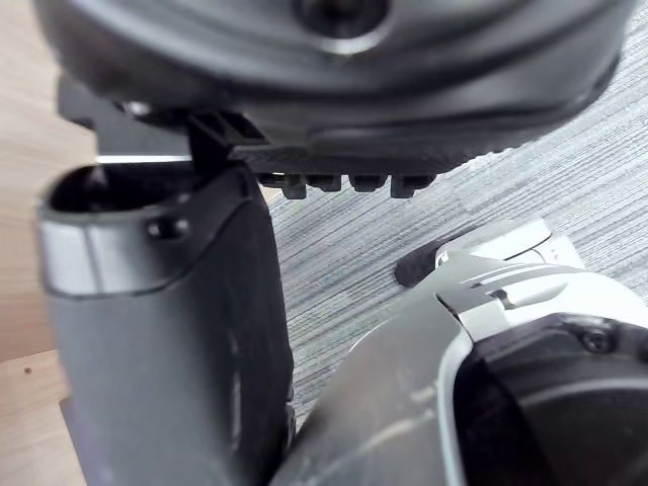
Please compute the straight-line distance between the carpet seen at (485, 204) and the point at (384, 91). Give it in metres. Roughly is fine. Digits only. 0.57
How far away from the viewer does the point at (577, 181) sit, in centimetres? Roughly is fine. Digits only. 51
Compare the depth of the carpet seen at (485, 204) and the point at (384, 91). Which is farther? carpet seen at (485, 204)
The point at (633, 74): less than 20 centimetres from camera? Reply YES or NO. NO.
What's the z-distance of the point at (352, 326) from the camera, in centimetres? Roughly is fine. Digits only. 61
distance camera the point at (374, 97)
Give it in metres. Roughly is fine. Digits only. 0.05
